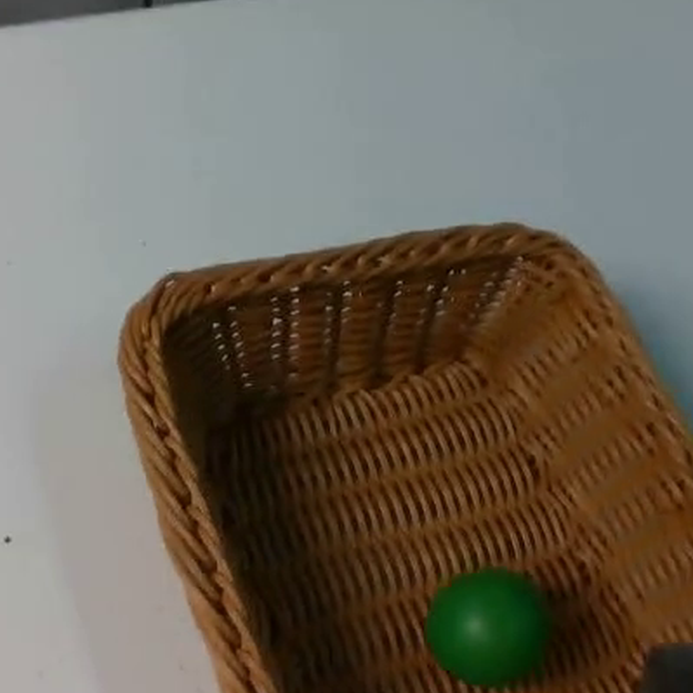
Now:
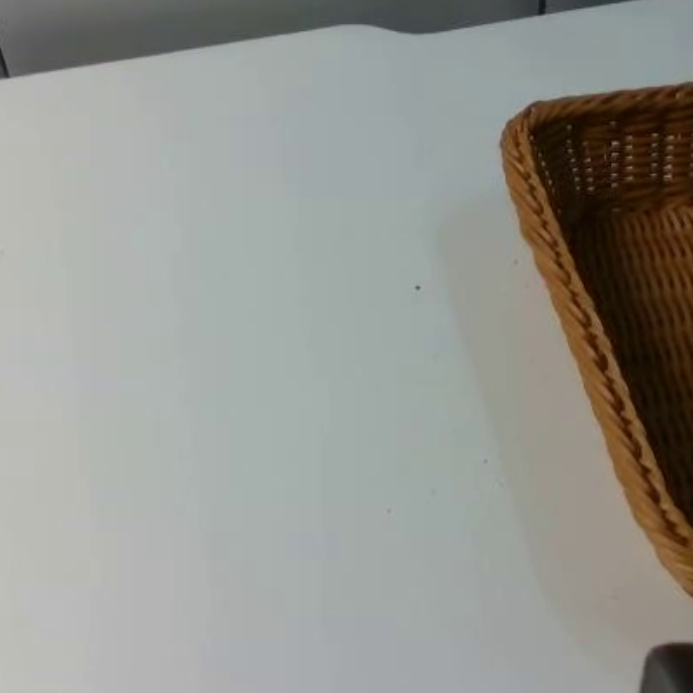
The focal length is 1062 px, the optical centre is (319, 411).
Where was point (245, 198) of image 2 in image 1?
out of view
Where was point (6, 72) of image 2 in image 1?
out of view
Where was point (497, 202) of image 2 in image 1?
[115, 373]
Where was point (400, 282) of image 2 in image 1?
out of view
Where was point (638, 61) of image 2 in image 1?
[288, 115]
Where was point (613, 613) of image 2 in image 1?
out of view
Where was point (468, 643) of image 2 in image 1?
out of view
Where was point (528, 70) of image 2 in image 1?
[145, 122]
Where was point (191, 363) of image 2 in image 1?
out of view
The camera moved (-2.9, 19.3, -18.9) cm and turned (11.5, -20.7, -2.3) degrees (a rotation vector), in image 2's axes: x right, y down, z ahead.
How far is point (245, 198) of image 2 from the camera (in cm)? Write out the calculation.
Same point in image 1: out of view, so can't triangulate
Depth by eye ≈ 63.5 cm
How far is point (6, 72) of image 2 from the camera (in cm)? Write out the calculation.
Same point in image 1: out of view, so can't triangulate
Depth by eye ≈ 79.7 cm
